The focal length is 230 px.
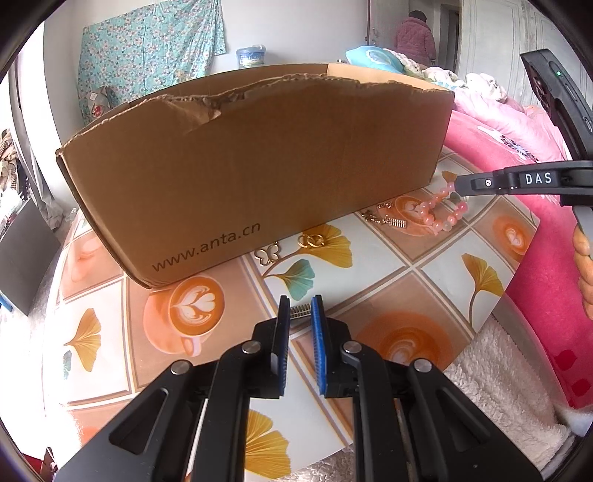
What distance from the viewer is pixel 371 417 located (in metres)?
0.051

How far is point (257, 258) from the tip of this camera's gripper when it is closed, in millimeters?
49

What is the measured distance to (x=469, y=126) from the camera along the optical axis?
1.122 ft

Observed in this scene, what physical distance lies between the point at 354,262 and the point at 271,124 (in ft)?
0.344

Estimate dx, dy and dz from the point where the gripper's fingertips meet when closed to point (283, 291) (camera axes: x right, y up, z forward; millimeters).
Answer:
(-8, 8, 11)

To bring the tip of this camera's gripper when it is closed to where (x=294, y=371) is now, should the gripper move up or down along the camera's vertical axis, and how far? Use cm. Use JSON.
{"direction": "down", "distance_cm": 2.9}

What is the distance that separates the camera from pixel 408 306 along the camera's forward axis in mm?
130

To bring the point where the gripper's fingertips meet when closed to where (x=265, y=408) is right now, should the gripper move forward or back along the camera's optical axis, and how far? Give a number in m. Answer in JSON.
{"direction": "back", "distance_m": 0.037}

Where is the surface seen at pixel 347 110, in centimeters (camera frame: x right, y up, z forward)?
(3.0, 8.3, 11.5)

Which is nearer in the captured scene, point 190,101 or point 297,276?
point 190,101

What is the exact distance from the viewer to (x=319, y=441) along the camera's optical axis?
8.2 cm

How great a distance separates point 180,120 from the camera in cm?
7.9

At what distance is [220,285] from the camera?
14.5cm

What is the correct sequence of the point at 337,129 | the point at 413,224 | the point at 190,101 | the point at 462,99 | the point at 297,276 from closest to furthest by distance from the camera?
the point at 190,101 < the point at 337,129 < the point at 297,276 < the point at 413,224 < the point at 462,99

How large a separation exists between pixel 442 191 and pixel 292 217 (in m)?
0.173

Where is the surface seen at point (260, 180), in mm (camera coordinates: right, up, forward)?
(-21, 40, 125)

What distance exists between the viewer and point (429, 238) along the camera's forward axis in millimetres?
170

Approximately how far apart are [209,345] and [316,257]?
0.303ft

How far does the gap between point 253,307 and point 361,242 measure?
3.62 inches

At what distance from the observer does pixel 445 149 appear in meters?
0.277

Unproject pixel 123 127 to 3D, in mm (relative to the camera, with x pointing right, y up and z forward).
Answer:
(-74, 53, 66)

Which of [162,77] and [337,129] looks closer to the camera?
[337,129]

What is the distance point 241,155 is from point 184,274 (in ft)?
0.299

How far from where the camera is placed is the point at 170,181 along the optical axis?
0.319 feet

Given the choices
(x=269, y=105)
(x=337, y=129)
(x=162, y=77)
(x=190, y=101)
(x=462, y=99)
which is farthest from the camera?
(x=162, y=77)

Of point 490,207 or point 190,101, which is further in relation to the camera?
point 490,207

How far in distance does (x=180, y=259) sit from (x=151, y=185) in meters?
0.057
